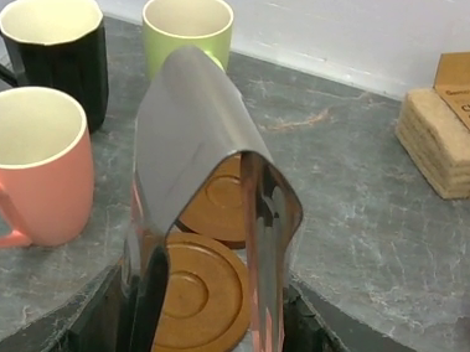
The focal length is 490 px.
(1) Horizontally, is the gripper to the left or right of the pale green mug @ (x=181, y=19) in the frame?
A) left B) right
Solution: B)
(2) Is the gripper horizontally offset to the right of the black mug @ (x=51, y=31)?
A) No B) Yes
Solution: B)
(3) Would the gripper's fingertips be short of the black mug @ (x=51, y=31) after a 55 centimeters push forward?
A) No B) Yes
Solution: A)
